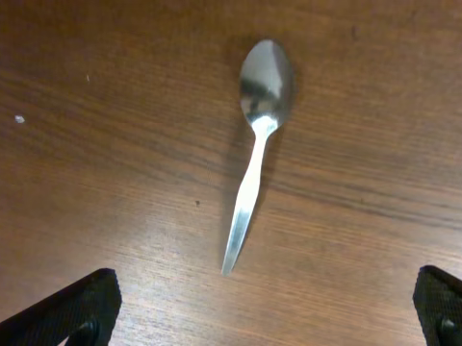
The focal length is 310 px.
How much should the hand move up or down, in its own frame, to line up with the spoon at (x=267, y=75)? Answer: 4.9 cm up
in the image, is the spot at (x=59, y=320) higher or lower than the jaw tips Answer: lower
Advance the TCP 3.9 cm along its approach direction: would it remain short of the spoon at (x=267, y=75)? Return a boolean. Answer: true
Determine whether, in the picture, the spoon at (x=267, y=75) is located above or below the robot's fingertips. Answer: above
